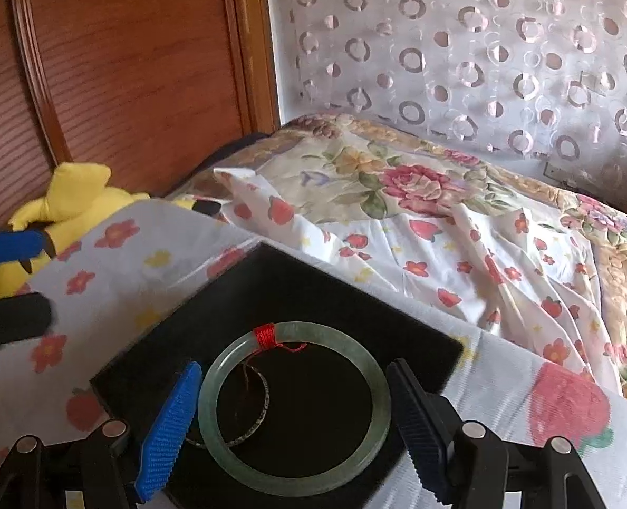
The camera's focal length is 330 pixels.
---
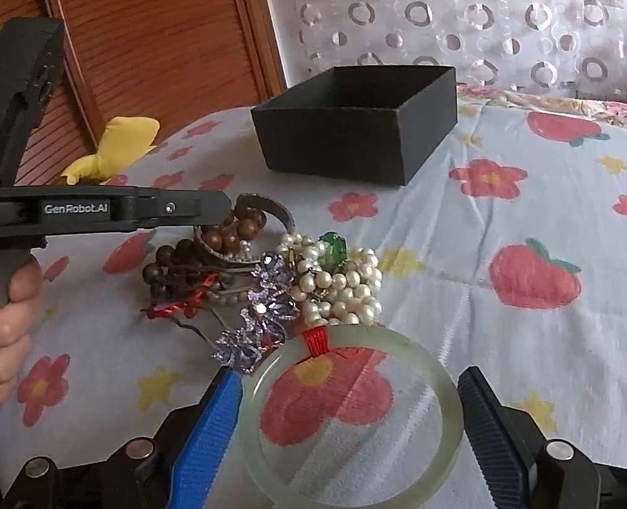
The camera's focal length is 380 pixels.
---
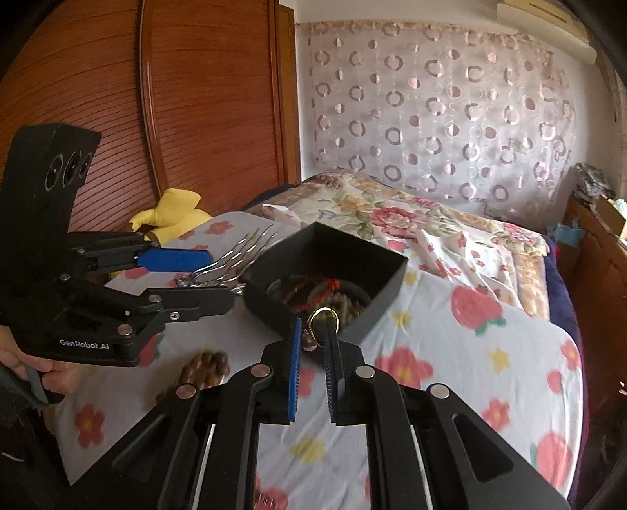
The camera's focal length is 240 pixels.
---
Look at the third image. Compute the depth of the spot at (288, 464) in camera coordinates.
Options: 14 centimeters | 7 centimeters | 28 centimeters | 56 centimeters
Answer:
14 centimeters
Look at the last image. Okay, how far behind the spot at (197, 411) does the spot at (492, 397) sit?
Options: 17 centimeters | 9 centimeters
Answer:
9 centimeters
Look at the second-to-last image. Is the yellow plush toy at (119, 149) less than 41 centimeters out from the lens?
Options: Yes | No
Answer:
No
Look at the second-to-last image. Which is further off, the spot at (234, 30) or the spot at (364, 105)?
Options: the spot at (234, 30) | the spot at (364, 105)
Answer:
the spot at (234, 30)
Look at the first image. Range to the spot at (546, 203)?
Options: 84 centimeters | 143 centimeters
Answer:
84 centimeters
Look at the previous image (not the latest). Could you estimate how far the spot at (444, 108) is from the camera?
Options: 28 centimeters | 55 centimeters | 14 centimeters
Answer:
28 centimeters
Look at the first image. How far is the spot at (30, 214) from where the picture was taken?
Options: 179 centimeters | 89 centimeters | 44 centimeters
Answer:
44 centimeters
